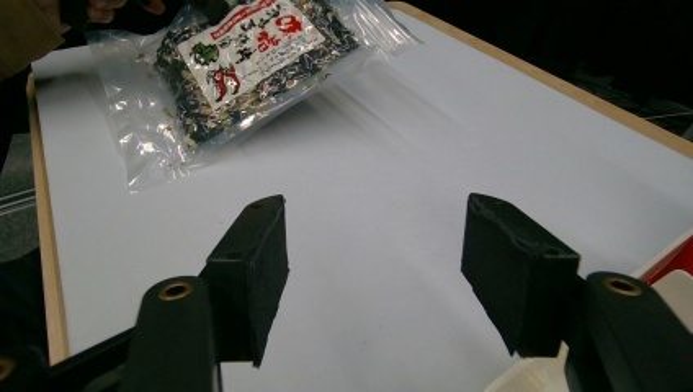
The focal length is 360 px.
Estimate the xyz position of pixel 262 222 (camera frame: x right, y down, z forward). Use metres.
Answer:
(-0.019, 0.006, 0.083)

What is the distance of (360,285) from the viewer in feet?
0.75

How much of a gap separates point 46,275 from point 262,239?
0.782 ft

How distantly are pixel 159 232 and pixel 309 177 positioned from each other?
0.12 metres

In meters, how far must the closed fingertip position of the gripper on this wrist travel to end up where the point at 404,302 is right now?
0.13

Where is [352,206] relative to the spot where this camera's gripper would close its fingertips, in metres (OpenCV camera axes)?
(-0.004, -0.001, 0.164)

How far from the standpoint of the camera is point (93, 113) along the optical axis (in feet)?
1.12

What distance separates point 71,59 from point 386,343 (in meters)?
0.47

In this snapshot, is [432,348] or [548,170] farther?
[548,170]

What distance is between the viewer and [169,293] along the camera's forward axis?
0.217ft

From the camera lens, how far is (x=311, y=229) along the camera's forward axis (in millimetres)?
259

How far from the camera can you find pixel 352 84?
15.80 inches

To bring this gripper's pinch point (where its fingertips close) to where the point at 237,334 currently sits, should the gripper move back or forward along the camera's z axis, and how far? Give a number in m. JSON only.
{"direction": "back", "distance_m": 0.042}

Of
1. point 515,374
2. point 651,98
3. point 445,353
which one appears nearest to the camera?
point 515,374

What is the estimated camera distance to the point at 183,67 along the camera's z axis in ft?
1.14

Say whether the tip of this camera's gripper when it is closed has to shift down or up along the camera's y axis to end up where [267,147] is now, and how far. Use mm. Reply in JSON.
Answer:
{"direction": "up", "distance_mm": 53}

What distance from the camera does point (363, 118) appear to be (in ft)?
1.18

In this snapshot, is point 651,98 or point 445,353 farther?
point 651,98

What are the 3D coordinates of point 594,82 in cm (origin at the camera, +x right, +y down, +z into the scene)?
(131.4, -60.7, 185.8)

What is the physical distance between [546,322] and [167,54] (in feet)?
1.33

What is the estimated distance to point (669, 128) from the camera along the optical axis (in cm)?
156.8

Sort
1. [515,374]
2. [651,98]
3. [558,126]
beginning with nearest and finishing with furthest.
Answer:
[515,374], [558,126], [651,98]

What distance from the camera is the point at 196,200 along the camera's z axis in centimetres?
27.3

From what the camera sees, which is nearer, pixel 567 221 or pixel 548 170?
pixel 567 221

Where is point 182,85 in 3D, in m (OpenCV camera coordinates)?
(-0.159, -0.109, 0.344)

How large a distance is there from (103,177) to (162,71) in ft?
0.47

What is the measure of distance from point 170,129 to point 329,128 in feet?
0.48
